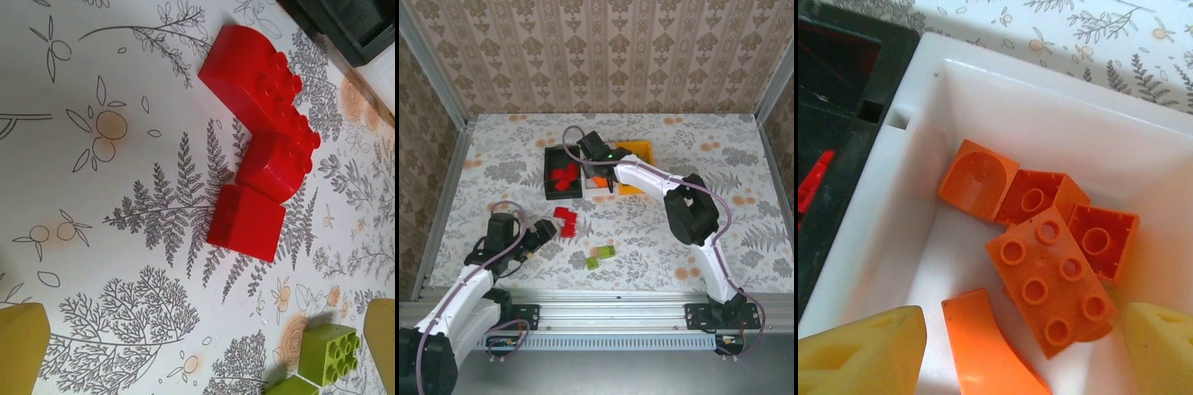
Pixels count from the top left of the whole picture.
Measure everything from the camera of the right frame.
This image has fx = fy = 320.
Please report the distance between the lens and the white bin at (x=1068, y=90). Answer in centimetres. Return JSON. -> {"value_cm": 11.2}
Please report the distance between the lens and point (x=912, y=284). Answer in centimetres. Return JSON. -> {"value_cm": 16.5}
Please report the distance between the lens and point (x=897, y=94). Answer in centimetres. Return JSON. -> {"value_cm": 10.7}
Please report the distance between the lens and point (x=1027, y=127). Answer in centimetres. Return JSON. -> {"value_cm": 13.4}
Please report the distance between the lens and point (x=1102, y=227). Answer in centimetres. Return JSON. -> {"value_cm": 14.5}
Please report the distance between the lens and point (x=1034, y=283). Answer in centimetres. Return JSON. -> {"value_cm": 11.6}
